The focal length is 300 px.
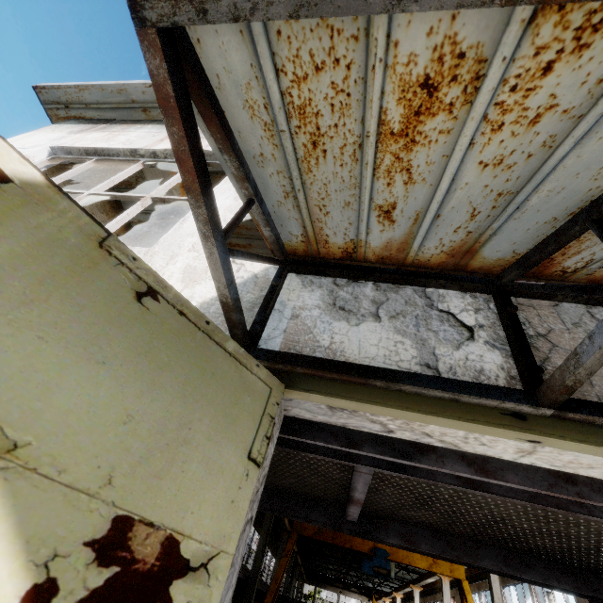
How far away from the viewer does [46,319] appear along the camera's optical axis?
85 centimetres

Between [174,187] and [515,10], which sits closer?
[515,10]

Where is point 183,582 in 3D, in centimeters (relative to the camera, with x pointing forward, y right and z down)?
(91, -36, 84)

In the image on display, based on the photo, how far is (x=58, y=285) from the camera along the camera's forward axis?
0.90 m

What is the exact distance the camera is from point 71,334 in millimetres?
886

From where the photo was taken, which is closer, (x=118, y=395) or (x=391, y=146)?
(x=118, y=395)

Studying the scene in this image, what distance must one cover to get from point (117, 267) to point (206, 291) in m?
1.11

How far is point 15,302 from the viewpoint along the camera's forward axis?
81 centimetres

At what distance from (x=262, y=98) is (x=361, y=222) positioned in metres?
0.83

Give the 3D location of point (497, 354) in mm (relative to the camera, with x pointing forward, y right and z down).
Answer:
(1666, 1080, 294)

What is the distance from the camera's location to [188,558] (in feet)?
3.08

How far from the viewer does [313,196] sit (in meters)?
1.49

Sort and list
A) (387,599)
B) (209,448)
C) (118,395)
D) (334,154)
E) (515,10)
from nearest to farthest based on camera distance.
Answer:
1. (515,10)
2. (118,395)
3. (209,448)
4. (334,154)
5. (387,599)

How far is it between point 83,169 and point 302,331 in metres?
5.17

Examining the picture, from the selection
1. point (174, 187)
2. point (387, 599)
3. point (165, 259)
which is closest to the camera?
point (165, 259)

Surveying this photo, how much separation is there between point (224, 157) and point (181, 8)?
0.55 meters

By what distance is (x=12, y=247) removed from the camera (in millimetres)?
845

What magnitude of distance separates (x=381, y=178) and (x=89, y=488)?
145 cm

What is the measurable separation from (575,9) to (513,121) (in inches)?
11.4

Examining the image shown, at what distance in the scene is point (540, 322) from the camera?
5.98 feet

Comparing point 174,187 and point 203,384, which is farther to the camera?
point 174,187

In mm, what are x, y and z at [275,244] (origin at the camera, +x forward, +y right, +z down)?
(1941, -167, -367)

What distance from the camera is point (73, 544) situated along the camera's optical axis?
75cm
